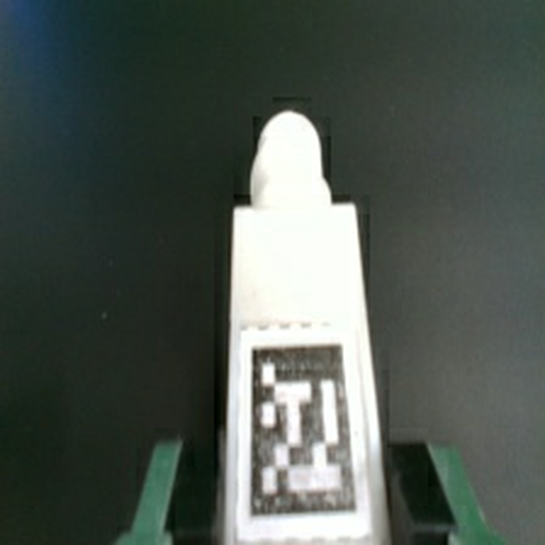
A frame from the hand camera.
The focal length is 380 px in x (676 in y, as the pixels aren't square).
The camera sees the black table at (98, 195) at a depth of 14.8 centimeters.
The z-distance from the camera to pixel (76, 91) is 17.1 centimeters.
The distance between the lens and pixel (15, 480) is 11.3 centimeters.
Pixel (27, 118) sits 16.8 centimeters from the camera.
From where the picture was taken, pixel (492, 332) is about 11.4 centimeters away.
